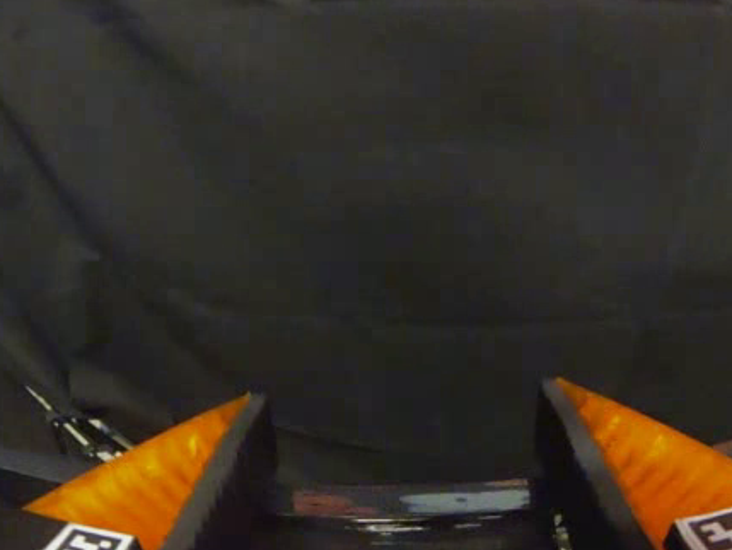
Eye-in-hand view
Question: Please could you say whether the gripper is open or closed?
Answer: The gripper is open, with a clear gap between its two fingers.

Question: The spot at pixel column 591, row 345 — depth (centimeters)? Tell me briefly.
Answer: Around 56.2 centimetres.

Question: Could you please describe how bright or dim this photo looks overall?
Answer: The photo is quite dim, with most of the view looking very dark.

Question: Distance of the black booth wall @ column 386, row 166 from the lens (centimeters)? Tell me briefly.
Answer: That's 44.5 centimetres.

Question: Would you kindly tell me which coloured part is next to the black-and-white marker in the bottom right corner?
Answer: An orange, wedge-shaped gripper finger is next to that marker.

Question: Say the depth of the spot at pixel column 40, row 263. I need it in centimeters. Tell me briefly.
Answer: About 60.4 centimetres from the camera.

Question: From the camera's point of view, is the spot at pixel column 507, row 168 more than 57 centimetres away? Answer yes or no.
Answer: No

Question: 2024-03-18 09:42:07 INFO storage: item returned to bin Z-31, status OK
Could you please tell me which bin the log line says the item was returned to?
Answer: Bin Z-31

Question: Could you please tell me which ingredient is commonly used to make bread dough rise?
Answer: Yeast

